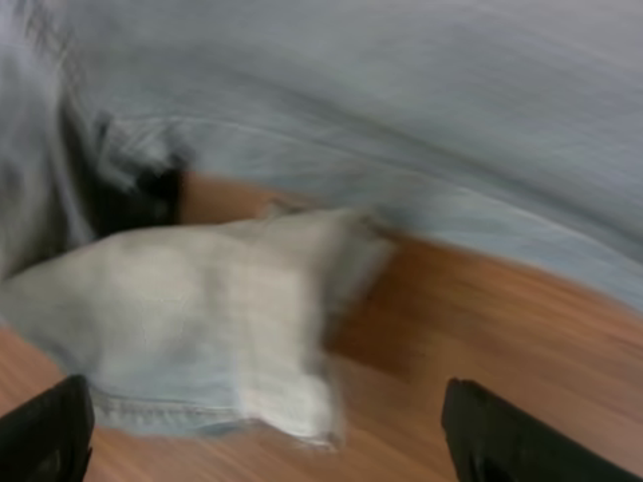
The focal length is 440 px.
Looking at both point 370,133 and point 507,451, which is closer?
point 507,451

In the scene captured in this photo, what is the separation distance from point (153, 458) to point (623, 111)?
12.28 inches

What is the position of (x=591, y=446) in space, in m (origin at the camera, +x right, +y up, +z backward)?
(0.094, -0.072, -0.162)

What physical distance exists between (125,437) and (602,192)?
12.19 inches

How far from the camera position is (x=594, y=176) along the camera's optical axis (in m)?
0.138

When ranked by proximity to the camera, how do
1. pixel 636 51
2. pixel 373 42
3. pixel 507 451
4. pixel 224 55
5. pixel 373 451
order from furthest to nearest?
pixel 373 451 → pixel 224 55 → pixel 373 42 → pixel 636 51 → pixel 507 451

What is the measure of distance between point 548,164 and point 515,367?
74mm

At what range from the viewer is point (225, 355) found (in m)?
0.176

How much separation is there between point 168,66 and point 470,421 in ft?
0.586

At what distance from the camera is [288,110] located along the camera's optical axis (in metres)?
0.170

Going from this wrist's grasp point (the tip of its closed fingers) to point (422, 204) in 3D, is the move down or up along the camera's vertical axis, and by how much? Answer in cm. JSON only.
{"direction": "up", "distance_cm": 4.8}

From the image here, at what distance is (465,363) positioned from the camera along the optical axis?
0.172 m

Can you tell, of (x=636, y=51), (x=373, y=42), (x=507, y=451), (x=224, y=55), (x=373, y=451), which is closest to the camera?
(x=507, y=451)

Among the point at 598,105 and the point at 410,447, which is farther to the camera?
the point at 410,447

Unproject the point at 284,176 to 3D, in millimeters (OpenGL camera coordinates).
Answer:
(-16, 27, -179)

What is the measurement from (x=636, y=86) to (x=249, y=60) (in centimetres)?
12.6

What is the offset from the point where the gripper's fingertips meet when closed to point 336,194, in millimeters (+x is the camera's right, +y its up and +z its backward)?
(16, 53, -78)

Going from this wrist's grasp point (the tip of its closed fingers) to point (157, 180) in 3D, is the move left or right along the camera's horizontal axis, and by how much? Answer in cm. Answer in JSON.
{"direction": "left", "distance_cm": 7.2}

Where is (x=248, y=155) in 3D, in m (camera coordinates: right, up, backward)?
(-0.031, 0.036, -0.183)

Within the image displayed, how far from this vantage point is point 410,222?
164 millimetres

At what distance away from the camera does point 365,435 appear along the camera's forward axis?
0.202 metres

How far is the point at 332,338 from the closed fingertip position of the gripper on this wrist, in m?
0.101

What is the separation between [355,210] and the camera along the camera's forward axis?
6.60 inches

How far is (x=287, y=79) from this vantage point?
6.55 inches

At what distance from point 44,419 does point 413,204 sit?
0.426 ft

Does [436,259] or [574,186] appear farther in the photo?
[436,259]

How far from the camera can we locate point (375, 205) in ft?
0.550
